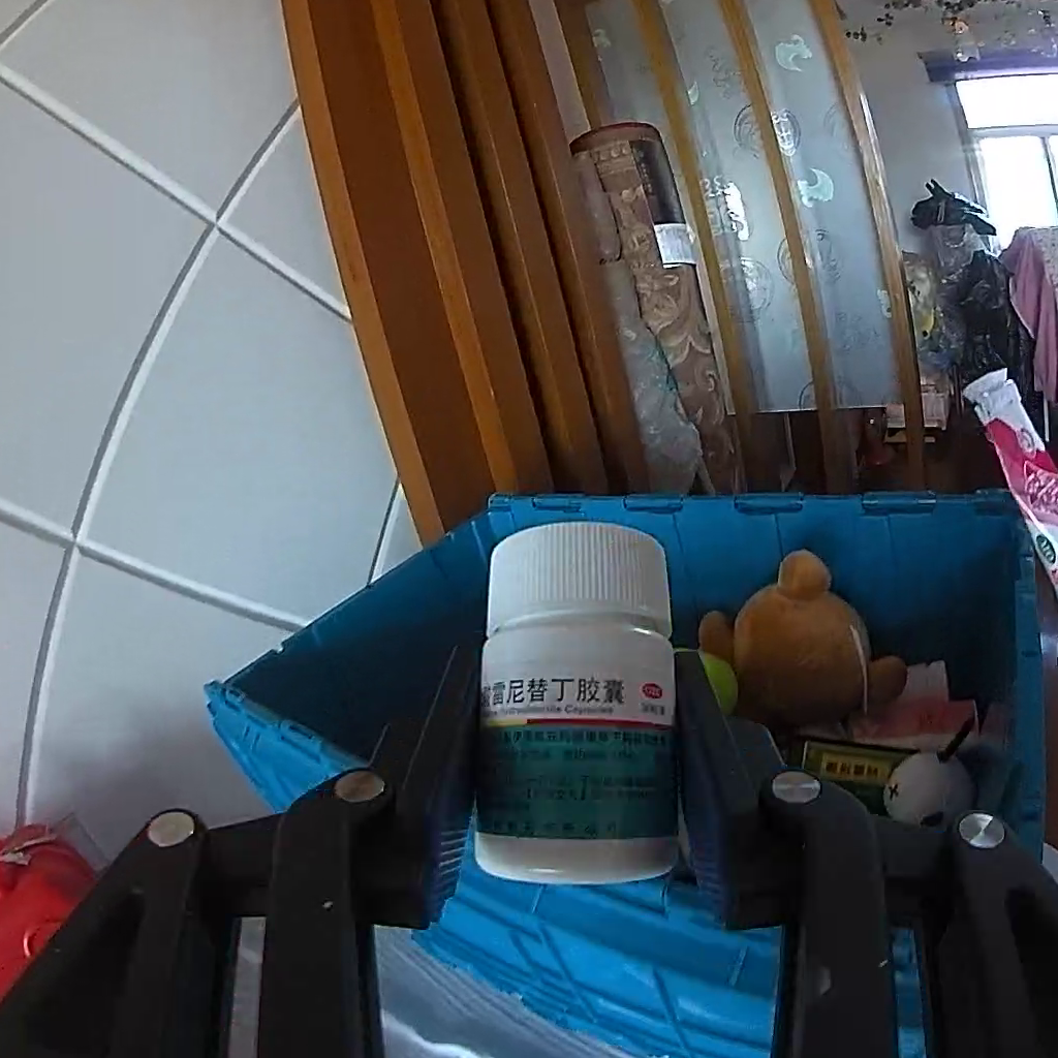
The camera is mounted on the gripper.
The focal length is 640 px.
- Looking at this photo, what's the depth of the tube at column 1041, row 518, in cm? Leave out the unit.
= 11
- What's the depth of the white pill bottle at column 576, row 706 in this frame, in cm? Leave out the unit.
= 9
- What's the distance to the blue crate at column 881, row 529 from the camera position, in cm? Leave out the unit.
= 49
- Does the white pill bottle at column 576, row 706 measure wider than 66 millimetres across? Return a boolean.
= false
